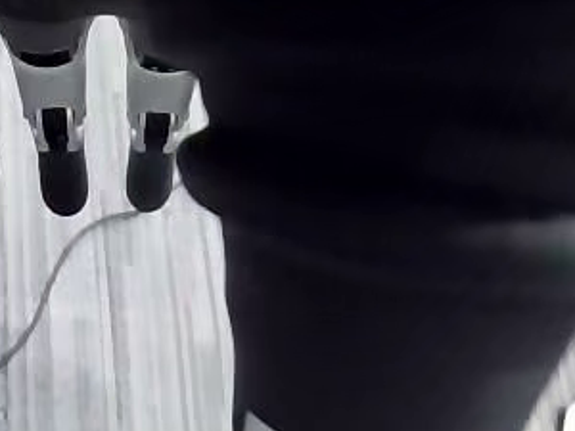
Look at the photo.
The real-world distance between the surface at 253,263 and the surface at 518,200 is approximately 1 inch.
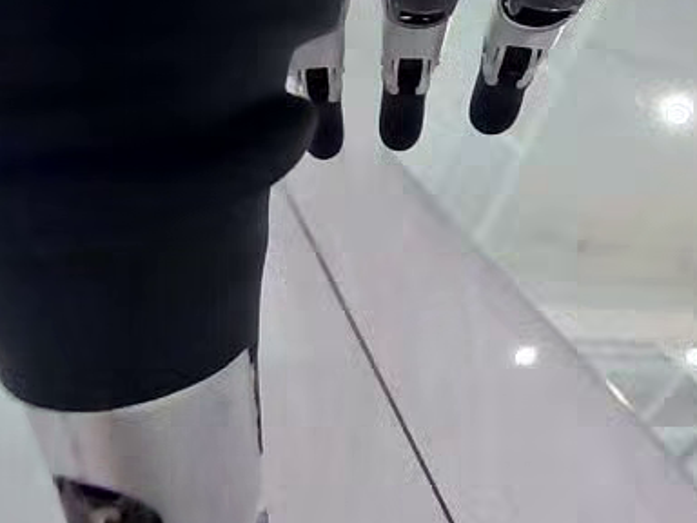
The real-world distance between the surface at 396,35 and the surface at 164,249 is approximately 5 inches.
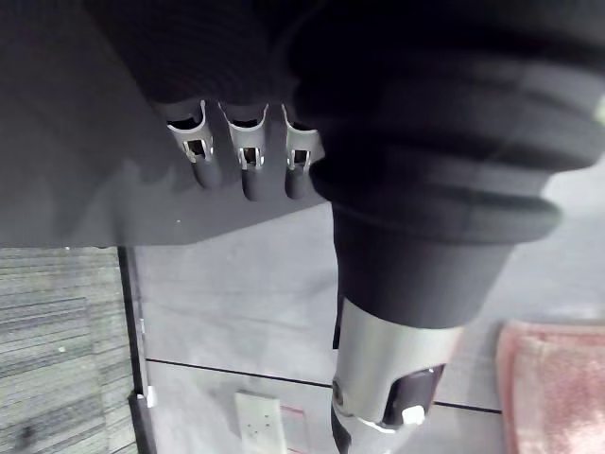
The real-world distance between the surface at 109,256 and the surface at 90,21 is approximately 29 inches.
